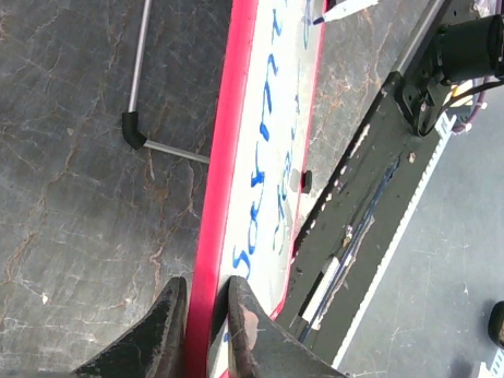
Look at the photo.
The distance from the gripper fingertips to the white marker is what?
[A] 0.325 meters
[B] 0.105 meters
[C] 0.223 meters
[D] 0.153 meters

C

